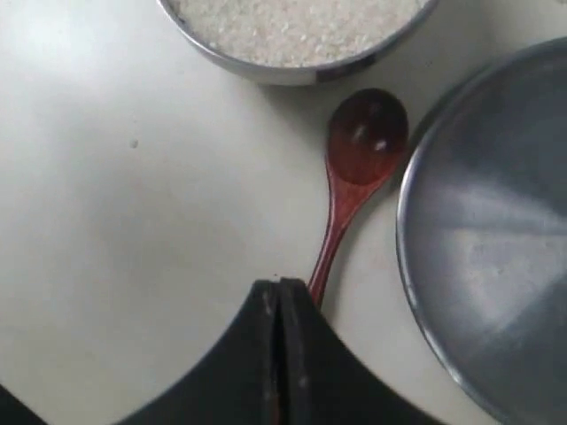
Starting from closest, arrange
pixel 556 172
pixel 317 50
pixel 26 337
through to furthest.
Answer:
pixel 317 50 → pixel 556 172 → pixel 26 337

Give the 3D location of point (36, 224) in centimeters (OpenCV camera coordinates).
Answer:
(-14.0, 1.7, 25.0)

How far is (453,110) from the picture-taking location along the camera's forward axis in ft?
0.714

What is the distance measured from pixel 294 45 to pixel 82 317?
18.1 centimetres

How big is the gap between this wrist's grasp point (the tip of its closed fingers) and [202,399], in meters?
0.057

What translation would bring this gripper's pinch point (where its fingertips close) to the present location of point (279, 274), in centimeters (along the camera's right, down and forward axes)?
(-0.1, 1.1, 11.1)

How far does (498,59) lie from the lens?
23.3cm

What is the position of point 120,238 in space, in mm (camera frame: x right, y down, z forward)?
(-90, 24, 244)

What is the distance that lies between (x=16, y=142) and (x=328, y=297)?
201 mm

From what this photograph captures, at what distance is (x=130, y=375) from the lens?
0.233 m

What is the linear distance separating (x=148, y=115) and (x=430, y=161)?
0.515 ft

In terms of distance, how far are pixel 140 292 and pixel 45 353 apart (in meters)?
0.062

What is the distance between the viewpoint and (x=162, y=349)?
9.16 inches

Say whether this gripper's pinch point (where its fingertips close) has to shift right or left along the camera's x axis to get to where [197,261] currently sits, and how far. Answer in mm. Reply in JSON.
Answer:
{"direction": "left", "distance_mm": 46}

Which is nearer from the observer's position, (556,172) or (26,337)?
(556,172)

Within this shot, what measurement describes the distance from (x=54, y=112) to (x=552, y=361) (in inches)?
11.64

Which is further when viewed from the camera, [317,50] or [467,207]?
[467,207]

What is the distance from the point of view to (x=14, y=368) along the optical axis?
0.790 feet

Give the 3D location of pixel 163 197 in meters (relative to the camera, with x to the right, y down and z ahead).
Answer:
(-0.066, 0.001, 0.244)

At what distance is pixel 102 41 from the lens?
0.262 m

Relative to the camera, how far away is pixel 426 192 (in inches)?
8.66

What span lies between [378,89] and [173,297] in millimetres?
156

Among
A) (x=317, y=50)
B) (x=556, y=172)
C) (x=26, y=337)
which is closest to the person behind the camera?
(x=317, y=50)

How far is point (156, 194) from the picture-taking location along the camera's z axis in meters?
0.245

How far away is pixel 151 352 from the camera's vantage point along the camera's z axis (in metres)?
0.233

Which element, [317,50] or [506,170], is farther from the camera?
[506,170]

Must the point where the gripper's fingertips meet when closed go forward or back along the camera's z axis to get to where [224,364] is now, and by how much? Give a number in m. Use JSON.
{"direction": "back", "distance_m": 0.045}
